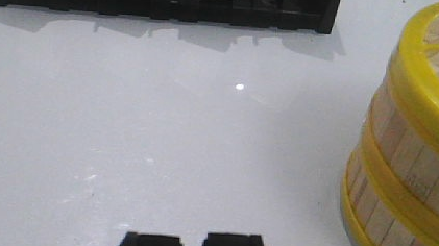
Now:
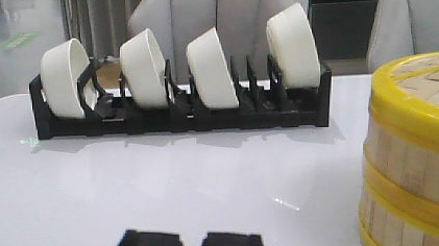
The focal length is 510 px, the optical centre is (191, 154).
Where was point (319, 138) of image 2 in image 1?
[317, 49]
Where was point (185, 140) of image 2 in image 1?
[165, 31]
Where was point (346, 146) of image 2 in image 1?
[345, 65]
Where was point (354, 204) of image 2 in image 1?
[341, 153]
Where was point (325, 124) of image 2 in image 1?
[327, 31]
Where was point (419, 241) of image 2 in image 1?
[407, 242]
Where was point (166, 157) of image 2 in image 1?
[141, 55]
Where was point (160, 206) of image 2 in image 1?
[127, 128]
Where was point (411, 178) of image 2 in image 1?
[417, 180]
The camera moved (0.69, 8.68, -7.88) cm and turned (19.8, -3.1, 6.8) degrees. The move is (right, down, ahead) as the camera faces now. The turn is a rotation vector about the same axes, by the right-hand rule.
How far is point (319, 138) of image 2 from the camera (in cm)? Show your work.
Same point in image 1: (317, 49)
Lens distortion: small
With the camera's turn undone = (317, 49) rotated by (-19.8, 3.1, -6.8) degrees = (342, 211)
Disparity in y = 211 - 138 = 73 px
Pixels from centre = 211 - 154 = 57 px
Depth = (focal length × move down - pixels from centre × move ahead) / disparity = (510 × 8.68 - 57 × (-7.88)) / 73 = (4426.8 - (-449.16)) / 73 = 4875.96 / 73 = 66.8 cm
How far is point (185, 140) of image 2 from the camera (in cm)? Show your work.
Same point in image 1: (165, 31)
Lens distortion: small
With the camera's turn undone = (165, 31) rotated by (-19.8, 3.1, -6.8) degrees = (189, 212)
Disparity in y = 212 - 140 = 72 px
Pixels from centre = 212 - 154 = 58 px
Depth = (focal length × move down - pixels from centre × move ahead) / disparity = (510 × 8.68 - 58 × (-7.88)) / 72 = (4426.8 - (-457.04)) / 72 = 4883.84 / 72 = 67.8 cm
